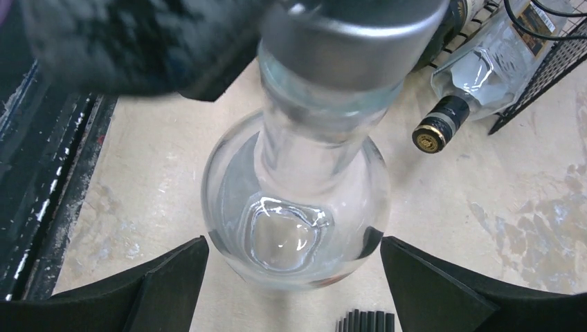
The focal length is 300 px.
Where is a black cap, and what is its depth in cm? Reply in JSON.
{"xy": [435, 131], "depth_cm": 24.7}
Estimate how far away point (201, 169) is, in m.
0.28
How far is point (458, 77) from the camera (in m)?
0.29
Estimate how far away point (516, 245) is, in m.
0.29
